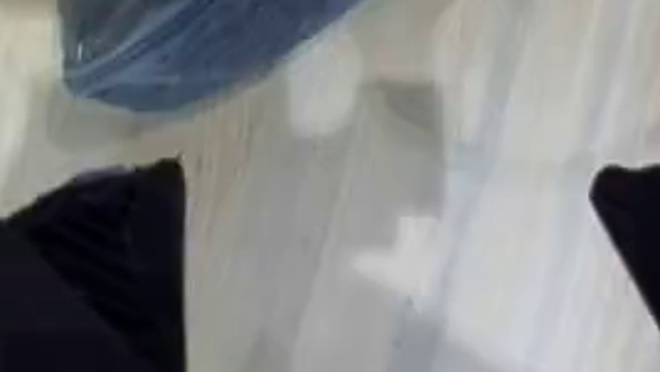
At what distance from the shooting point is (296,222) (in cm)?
43.1

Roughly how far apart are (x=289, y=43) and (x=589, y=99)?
0.524 feet

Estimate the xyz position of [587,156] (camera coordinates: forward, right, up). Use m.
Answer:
(0.457, 0.122, 0.015)

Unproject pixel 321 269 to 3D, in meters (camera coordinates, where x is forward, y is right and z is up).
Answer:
(0.436, -0.005, -0.040)

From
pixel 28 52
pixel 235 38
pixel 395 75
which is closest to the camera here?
pixel 235 38

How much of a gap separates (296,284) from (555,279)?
12.6cm

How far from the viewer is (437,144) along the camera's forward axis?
1.444 ft

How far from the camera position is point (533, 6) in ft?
1.450

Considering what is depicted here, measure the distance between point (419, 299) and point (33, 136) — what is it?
200 mm

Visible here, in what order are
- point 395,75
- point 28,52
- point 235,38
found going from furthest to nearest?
point 395,75 > point 28,52 > point 235,38

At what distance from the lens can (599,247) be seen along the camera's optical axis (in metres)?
0.464

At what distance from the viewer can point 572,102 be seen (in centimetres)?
45.2

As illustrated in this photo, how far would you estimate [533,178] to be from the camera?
452mm

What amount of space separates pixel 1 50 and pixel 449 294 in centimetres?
24.2

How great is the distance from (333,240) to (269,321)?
0.161ft

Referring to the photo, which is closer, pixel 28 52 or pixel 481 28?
pixel 28 52

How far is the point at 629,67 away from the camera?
456 mm

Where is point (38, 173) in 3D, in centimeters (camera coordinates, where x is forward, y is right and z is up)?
(40.2, -13.5, 0.5)

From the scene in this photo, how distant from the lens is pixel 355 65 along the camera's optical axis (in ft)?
1.402

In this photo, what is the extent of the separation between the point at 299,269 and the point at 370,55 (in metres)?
0.107

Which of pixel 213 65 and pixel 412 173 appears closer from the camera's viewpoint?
pixel 213 65

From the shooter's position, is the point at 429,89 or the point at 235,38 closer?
the point at 235,38

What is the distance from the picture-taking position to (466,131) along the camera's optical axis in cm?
44.3
